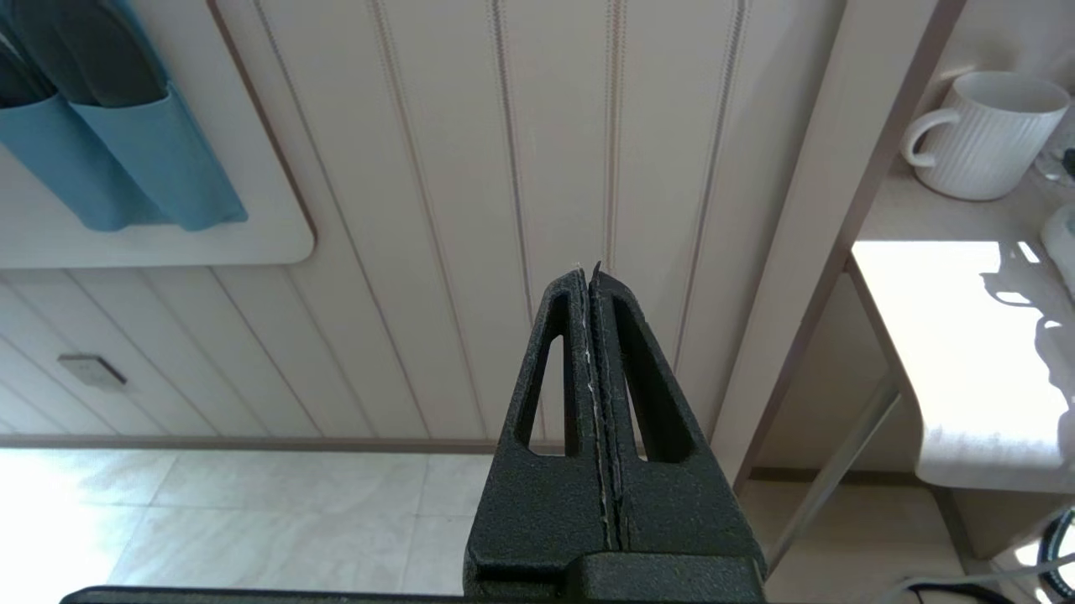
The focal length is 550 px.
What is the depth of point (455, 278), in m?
0.766
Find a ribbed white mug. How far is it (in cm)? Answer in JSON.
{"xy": [994, 120], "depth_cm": 45.7}
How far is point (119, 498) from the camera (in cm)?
109.8
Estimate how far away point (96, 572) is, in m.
1.011
